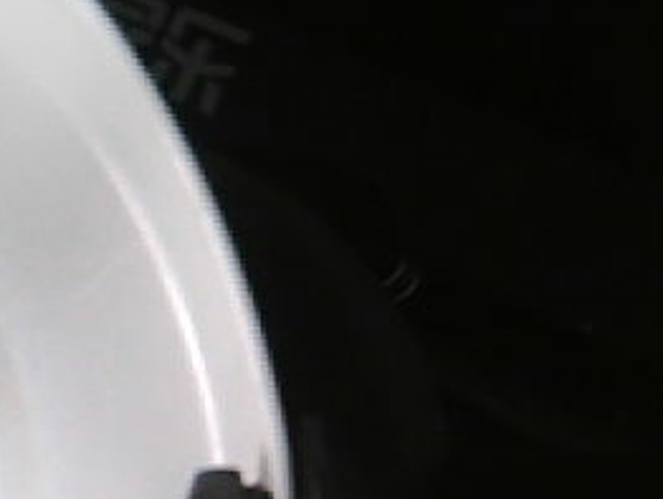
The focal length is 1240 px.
[request] Looking at this photo, would you say the spot at pixel (403, 449) is nearer to the camera than the spot at pixel (13, 492)? Reply YES or NO.
[reply] NO
[request] how far apart the spot at pixel (1, 69) and the spot at pixel (545, 467)
Answer in a sentence.
[reply] The spot at pixel (545, 467) lies at a distance from the spot at pixel (1, 69) of about 0.104 m.
[request] Does the camera see the spot at pixel (1, 69) from a shorter distance than the spot at pixel (325, 345)? Reply YES or NO.
[reply] YES
[request] Find out if the spot at pixel (368, 383) is farther than 0.1 m from the camera
Reply YES or NO.
[reply] YES
[request] Looking at this photo, is the spot at pixel (545, 467) farther from the camera than the spot at pixel (18, 34)? Reply YES or NO.
[reply] YES
[request] What's the length of the vector from the spot at pixel (403, 449) to the spot at pixel (18, 34)? Answer in a sentence.
[reply] Going straight from the spot at pixel (403, 449) to the spot at pixel (18, 34) covers 0.092 m.
